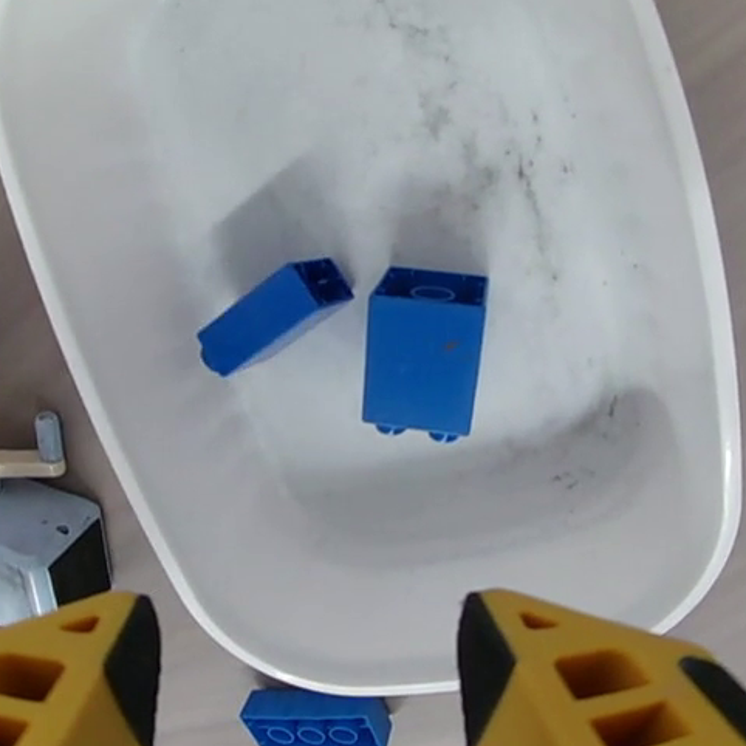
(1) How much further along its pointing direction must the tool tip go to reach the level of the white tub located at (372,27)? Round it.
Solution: About 14 centimetres.
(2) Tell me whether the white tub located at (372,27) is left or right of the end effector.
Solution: Hmm, right.
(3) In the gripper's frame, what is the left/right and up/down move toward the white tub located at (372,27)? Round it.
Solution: Move 1 centimetre to the right and 7 centimetres up.
